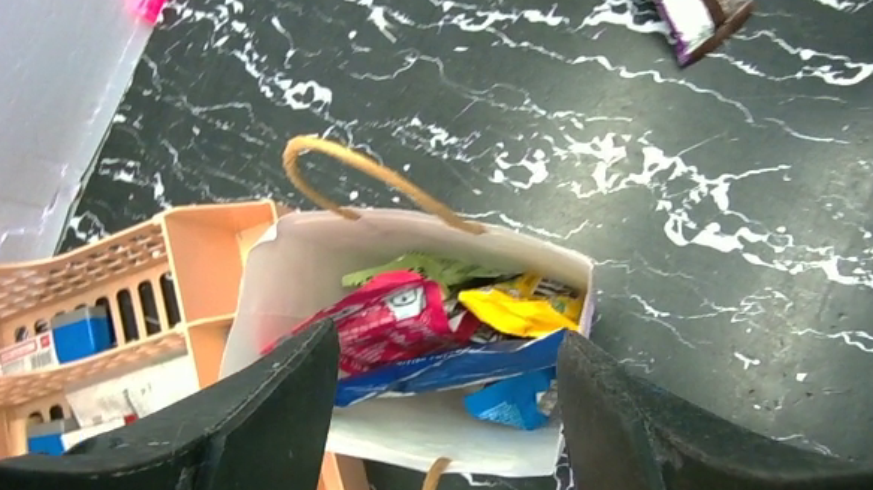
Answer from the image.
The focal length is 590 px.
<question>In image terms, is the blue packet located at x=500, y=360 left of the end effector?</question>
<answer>No</answer>
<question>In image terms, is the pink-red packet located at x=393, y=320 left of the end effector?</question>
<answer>Yes</answer>
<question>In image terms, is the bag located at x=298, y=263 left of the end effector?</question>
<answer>Yes</answer>
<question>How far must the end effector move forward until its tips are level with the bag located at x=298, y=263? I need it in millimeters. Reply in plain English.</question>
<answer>The forward distance from the fingertips along the approach axis to the bag located at x=298, y=263 is 101 millimeters.</answer>
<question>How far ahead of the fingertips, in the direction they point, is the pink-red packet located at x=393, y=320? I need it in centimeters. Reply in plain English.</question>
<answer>The fingertips would come level with the pink-red packet located at x=393, y=320 after a forward move of 8.2 centimeters.</answer>
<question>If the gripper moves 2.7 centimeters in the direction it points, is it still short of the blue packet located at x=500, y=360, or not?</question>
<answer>Yes</answer>
